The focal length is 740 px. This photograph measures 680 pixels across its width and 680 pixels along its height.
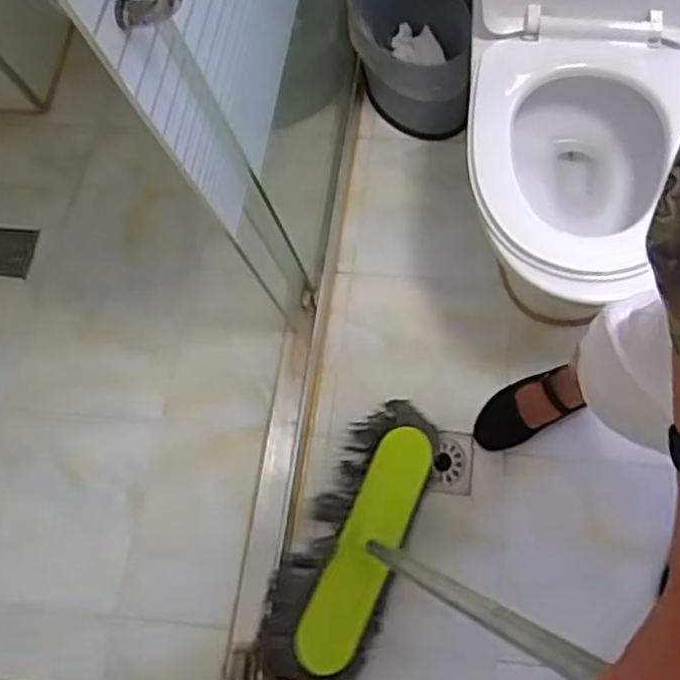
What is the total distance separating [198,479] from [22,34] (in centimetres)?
93.6

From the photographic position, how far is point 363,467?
1278 mm

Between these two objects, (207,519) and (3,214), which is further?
(3,214)

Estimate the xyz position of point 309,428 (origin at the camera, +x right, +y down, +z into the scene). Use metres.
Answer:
(-0.045, 0.142, 1.318)

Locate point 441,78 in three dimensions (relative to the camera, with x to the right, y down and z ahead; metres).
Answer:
(0.188, -0.481, 1.292)

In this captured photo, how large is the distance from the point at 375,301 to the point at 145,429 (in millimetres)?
450

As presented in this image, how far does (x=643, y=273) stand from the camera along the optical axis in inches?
36.01

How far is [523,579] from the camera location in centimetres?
112.9

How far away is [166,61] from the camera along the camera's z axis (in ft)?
2.358

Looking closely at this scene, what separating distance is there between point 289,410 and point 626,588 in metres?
0.597

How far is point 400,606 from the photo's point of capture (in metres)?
1.226

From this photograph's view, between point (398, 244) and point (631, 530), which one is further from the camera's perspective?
point (398, 244)

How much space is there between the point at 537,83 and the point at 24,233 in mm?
1099

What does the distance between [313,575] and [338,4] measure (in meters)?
1.064

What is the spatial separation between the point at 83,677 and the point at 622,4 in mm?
1297

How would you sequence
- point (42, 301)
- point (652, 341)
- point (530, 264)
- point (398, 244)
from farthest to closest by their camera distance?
point (42, 301) → point (398, 244) → point (530, 264) → point (652, 341)

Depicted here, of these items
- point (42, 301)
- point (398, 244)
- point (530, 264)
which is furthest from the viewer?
point (42, 301)

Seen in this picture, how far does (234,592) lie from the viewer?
4.277ft

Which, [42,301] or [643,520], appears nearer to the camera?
[643,520]

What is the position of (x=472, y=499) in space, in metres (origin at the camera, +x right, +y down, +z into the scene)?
(0.220, 0.250, 1.236)

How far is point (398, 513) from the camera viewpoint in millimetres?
1233

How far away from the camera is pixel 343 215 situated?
4.652ft

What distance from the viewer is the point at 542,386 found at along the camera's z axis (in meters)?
1.224
